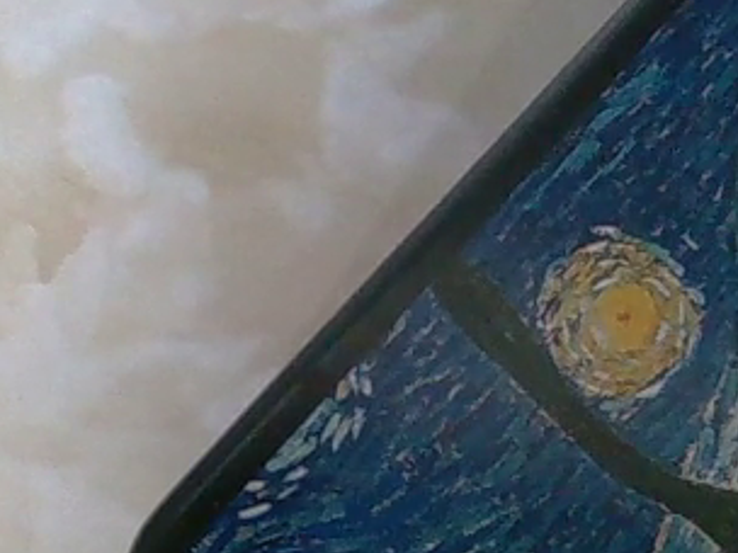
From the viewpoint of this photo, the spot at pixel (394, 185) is 190 mm away.
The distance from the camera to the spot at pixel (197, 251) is 180 mm.
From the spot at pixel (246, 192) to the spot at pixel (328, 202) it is 16 mm.
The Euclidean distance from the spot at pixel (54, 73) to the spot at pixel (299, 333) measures 69 mm.
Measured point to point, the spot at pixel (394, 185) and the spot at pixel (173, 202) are 43 mm apart.
